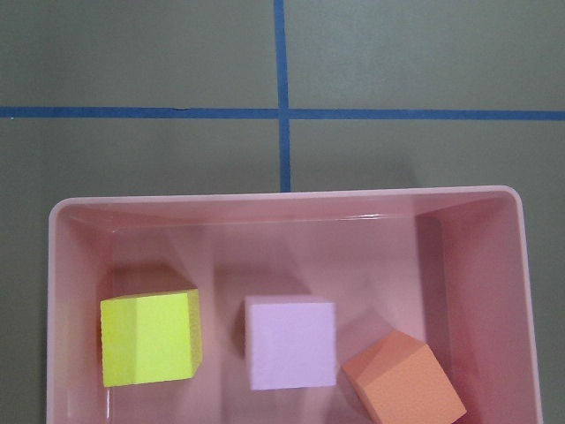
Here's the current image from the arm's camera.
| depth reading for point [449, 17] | 42 centimetres |
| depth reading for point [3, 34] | 37 centimetres |
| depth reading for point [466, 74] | 41 centimetres |
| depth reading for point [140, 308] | 30 centimetres |
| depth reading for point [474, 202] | 33 centimetres |
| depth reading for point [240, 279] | 37 centimetres |
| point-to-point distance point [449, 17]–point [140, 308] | 40 centimetres |
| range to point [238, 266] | 37 centimetres |
